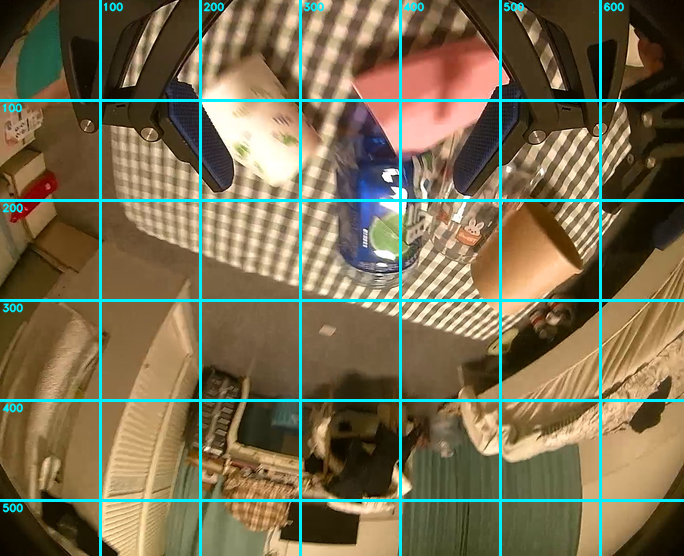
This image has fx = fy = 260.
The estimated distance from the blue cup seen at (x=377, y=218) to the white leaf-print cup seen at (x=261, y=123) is 93 millimetres.
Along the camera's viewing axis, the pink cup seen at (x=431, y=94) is 111 millimetres out.
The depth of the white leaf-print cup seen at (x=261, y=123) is 132 millimetres.
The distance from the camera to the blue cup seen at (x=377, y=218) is 162 millimetres.
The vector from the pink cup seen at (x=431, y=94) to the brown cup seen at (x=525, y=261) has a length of 139 millimetres.
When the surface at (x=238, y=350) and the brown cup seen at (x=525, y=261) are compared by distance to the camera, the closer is the brown cup seen at (x=525, y=261).
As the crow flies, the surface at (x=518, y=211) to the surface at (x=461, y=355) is 1431 millimetres.
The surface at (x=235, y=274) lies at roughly 1073 millimetres from the camera.
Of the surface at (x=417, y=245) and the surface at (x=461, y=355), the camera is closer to the surface at (x=417, y=245).
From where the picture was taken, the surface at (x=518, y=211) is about 167 millimetres away.
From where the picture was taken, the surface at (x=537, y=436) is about 700 millimetres away.
